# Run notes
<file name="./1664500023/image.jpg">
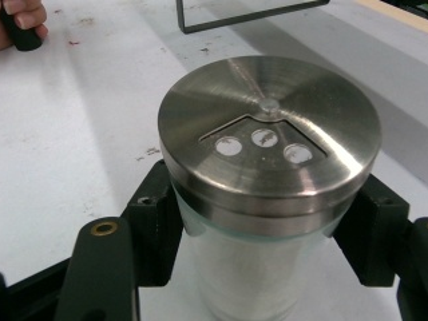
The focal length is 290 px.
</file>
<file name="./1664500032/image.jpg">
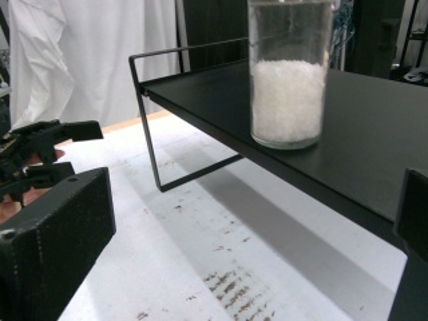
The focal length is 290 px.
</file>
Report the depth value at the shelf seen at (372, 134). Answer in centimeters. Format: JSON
{"result_cm": 19.2}
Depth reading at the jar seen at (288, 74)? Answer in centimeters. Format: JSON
{"result_cm": 15.8}
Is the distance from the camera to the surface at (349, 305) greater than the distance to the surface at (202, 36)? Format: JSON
{"result": false}
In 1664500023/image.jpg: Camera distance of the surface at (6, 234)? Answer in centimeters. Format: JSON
{"result_cm": 15.8}
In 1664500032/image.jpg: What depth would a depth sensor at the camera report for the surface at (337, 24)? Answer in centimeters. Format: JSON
{"result_cm": 208.3}
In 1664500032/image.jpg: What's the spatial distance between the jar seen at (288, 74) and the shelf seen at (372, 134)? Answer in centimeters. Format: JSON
{"result_cm": 8.1}
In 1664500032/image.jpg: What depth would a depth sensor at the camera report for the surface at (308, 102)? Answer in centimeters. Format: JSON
{"result_cm": 16.7}
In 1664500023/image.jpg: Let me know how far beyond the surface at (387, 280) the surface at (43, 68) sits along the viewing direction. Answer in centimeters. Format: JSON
{"result_cm": 20.3}
